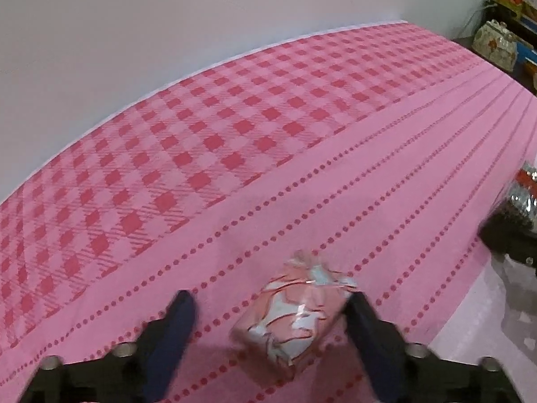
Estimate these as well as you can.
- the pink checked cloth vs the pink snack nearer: pink snack
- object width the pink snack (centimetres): 2.8
